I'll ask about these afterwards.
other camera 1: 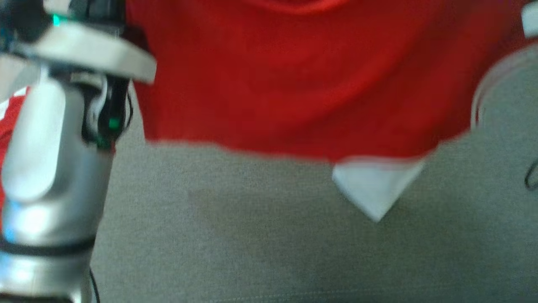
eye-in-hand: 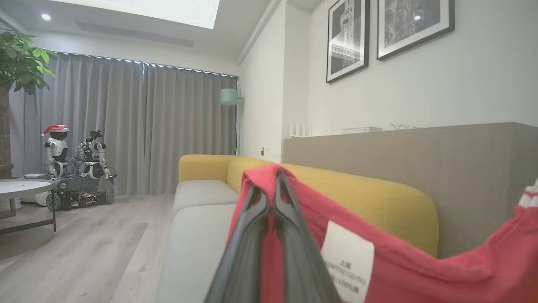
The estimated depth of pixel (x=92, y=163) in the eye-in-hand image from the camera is 2.64 m.
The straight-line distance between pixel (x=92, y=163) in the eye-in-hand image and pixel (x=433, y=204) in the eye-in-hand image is 3.49 m.
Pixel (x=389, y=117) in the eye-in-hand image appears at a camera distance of 1.20 m.
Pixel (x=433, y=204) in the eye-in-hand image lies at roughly 0.68 m from the camera.
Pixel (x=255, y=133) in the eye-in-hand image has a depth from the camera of 2.73 m.
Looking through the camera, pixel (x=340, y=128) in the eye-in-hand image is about 1.60 m away.
